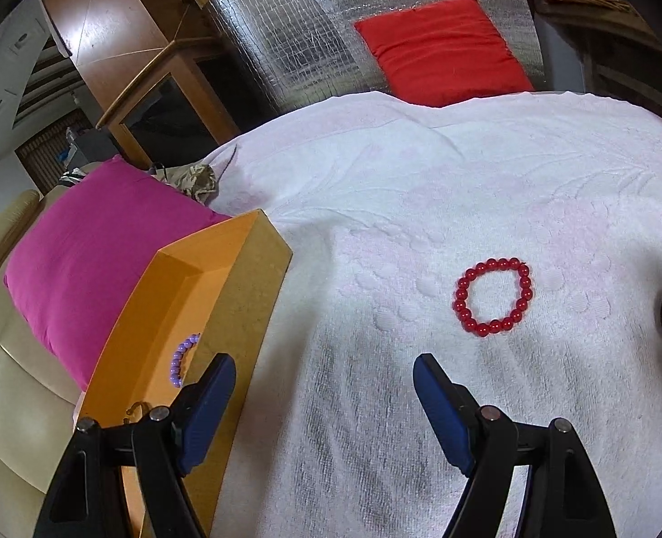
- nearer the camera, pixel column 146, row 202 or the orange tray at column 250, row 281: the orange tray at column 250, row 281
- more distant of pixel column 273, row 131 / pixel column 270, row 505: pixel column 273, row 131
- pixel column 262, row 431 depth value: 167mm
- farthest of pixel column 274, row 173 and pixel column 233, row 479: pixel column 274, row 173
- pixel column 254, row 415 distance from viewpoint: 179mm
